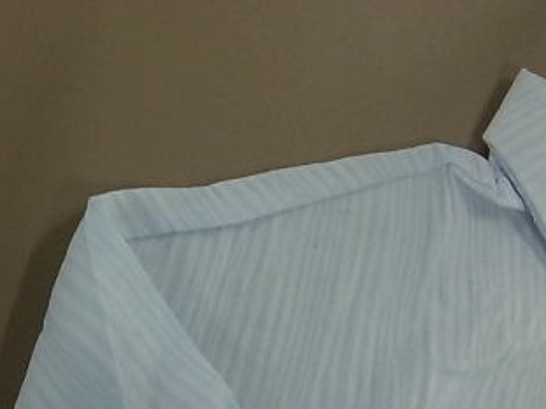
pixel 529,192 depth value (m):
0.334
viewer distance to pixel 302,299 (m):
0.284
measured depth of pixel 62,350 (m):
0.243
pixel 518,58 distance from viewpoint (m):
0.350
